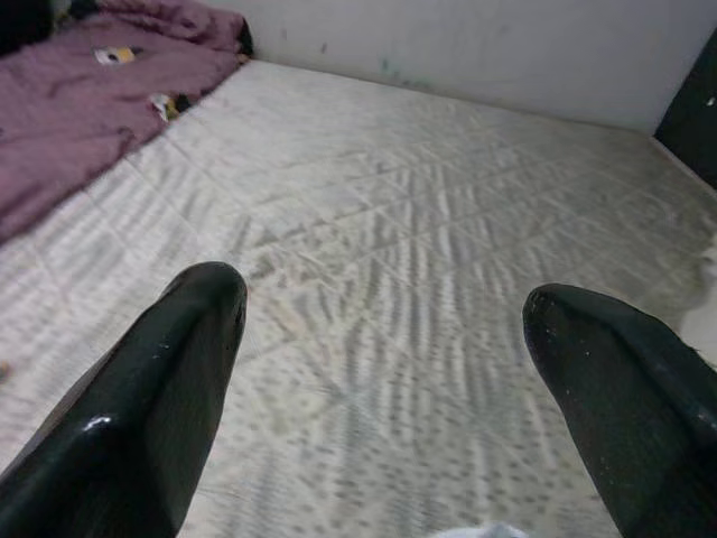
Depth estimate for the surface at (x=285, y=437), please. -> The surface at (x=285, y=437) sits 17 in from the camera.
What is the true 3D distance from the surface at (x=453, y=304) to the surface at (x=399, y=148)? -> The distance from the surface at (x=453, y=304) to the surface at (x=399, y=148) is 19 in.
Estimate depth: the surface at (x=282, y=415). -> In this image, the depth of the surface at (x=282, y=415) is roughly 18 in.
